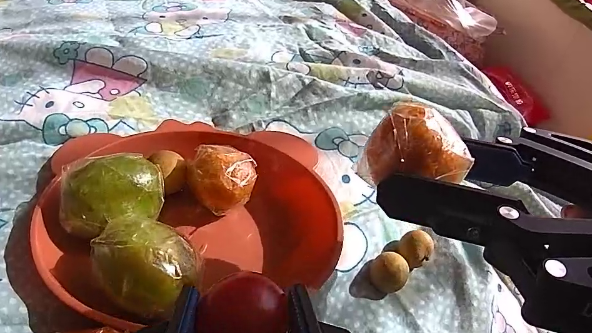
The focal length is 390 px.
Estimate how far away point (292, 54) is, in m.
0.35
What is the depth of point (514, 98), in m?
1.14
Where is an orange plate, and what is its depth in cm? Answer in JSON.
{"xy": [285, 236], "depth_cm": 21.1}
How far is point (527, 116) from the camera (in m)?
1.12
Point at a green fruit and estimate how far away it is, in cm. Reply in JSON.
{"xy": [104, 188], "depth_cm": 17.2}
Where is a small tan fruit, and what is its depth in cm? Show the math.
Position in the image: (170, 163)
Endpoints: (162, 150), (181, 189)
Apparent span = √((181 - 162)² + (189 - 150)²) = 43 px
Physical span ≈ 2.5 cm
Depth = focal length · physical span / apparent span = 390 · 2.5 / 43 = 22.7 cm
